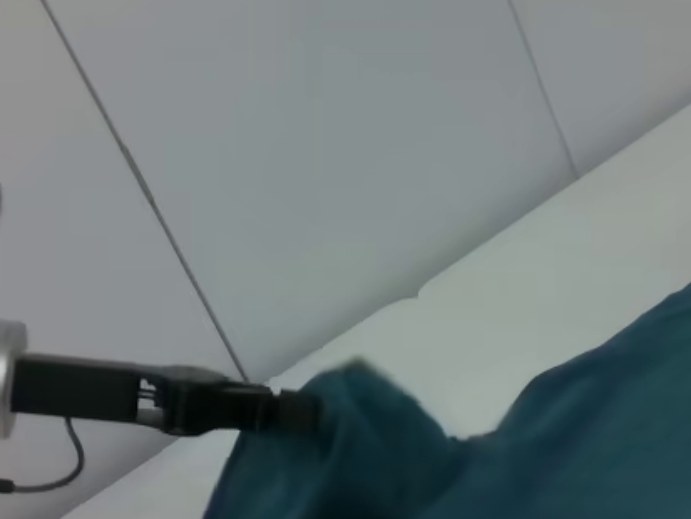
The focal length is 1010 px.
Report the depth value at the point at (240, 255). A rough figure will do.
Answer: 84 cm or so.
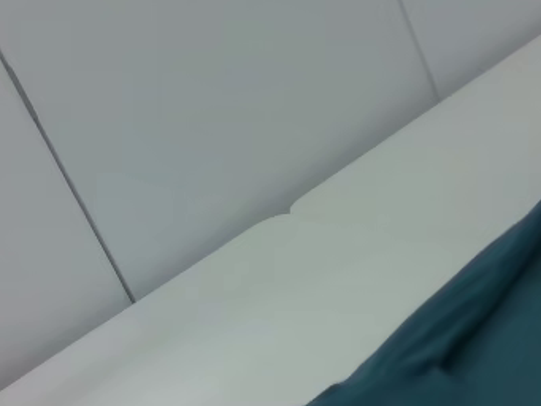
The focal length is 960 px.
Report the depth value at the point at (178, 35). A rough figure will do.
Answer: 85 cm or so.
